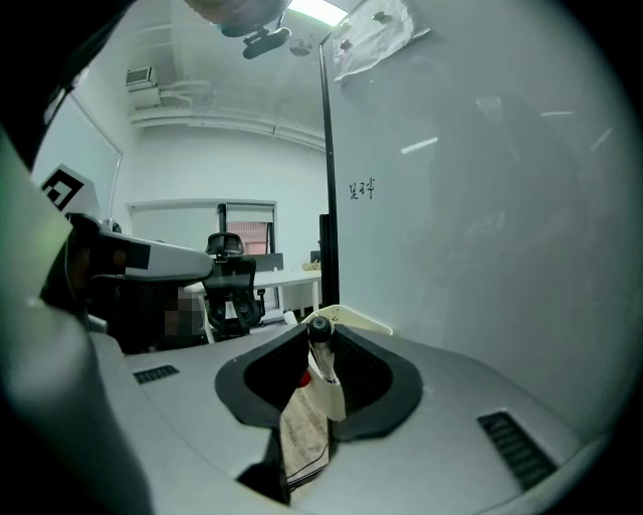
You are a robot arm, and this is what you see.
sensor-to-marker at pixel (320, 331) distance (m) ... 0.10
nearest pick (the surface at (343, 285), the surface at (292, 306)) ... surface at (343, 285)
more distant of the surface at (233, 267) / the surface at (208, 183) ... surface at (208, 183)
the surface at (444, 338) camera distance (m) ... 0.12
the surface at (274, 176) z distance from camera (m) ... 2.20
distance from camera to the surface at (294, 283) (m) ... 1.76
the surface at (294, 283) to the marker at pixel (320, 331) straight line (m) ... 1.71
